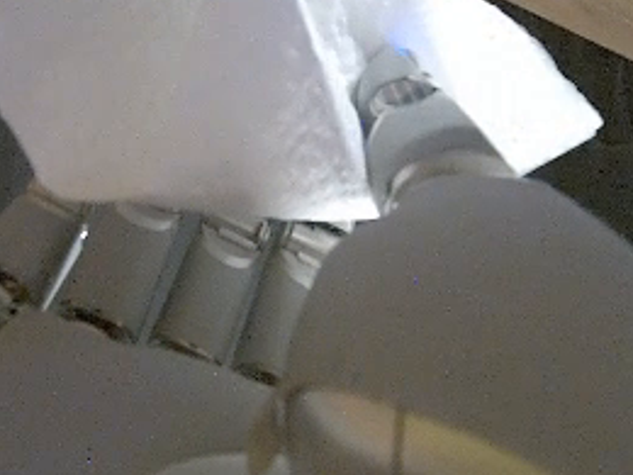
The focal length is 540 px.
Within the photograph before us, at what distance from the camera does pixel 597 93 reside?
0.61 m

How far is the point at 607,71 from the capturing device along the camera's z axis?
1.993 feet

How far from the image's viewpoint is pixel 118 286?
0.306 ft

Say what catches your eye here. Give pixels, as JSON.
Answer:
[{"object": "white tissue", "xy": [188, 37]}]

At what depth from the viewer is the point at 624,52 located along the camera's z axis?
1.943 feet
